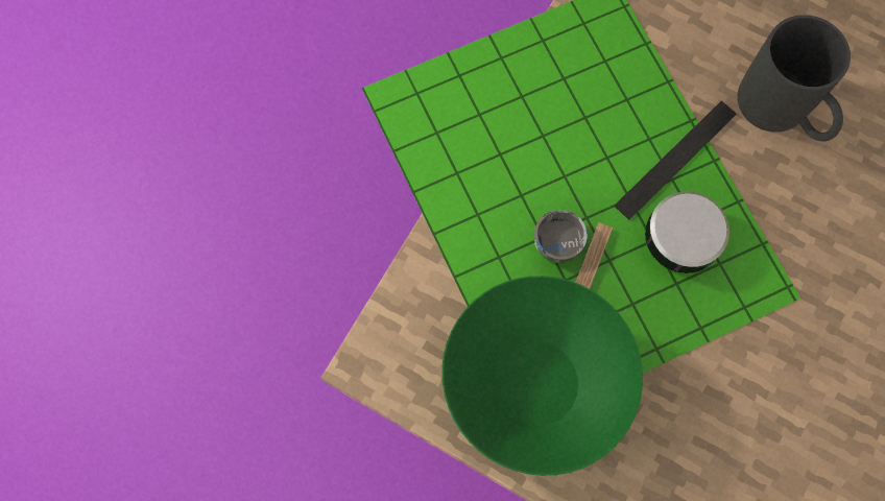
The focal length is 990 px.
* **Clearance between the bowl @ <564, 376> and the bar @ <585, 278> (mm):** 37 mm
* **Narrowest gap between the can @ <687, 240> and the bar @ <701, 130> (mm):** 12 mm
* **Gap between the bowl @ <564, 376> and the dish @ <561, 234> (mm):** 50 mm
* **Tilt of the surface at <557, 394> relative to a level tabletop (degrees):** 0°
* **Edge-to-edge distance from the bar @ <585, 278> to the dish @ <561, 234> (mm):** 6 mm
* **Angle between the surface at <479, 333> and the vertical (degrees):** 45°
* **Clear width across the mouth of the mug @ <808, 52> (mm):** 80 mm
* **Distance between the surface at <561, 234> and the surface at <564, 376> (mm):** 157 mm
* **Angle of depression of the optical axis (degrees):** 73°
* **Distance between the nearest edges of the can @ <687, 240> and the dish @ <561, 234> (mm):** 67 mm
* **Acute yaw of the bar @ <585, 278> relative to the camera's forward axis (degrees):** 20°
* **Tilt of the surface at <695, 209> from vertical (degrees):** 90°
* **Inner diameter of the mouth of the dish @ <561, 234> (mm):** 50 mm
